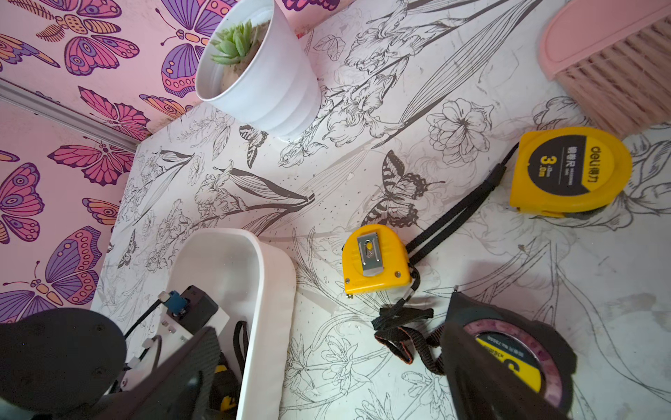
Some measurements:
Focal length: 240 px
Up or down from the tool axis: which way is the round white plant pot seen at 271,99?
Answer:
Up
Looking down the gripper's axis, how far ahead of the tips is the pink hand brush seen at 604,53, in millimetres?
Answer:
About 138 millimetres
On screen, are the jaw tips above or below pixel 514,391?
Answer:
Above
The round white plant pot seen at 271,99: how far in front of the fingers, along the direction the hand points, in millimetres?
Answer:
About 217 millimetres
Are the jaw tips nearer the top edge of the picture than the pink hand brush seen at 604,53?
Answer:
No
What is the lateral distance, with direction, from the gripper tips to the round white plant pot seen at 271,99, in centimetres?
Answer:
Left 6.6 centimetres
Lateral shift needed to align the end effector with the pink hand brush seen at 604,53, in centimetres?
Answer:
Right 19.9 centimetres
